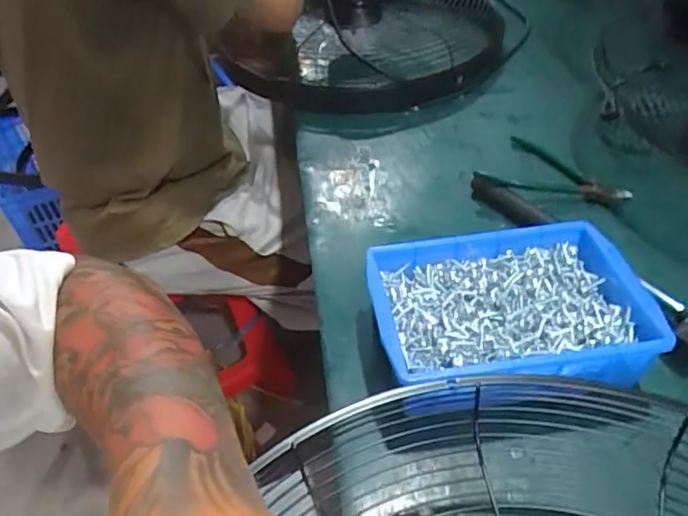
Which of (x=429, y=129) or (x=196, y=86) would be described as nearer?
(x=429, y=129)

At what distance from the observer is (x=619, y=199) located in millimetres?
588

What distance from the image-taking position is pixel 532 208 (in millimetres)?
587

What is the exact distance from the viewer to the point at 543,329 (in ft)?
1.460

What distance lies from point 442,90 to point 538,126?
0.129 metres

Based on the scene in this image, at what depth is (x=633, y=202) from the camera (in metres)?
0.595

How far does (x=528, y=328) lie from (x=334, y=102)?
16.96 inches

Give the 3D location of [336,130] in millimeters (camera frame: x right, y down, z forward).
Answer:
(-10, -164, 723)

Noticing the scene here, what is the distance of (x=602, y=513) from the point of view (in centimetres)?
37.5

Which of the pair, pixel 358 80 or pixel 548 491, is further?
pixel 358 80

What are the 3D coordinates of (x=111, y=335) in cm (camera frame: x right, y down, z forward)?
(-11.8, 4.0, 27.8)

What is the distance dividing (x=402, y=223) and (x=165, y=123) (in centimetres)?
40.3

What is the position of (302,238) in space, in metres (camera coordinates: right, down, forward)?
(-0.060, -0.029, 0.810)

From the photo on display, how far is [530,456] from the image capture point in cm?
40.5

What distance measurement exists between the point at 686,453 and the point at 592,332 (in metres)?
0.115

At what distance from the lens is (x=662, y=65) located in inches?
27.29

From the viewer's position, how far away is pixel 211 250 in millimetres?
844

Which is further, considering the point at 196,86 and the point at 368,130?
the point at 196,86

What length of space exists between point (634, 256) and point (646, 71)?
0.901 feet

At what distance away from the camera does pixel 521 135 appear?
2.282 feet

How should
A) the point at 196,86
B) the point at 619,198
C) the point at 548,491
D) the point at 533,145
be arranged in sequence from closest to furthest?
the point at 548,491, the point at 619,198, the point at 533,145, the point at 196,86

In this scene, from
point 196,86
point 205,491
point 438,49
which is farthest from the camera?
point 196,86

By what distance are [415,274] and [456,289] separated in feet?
0.117
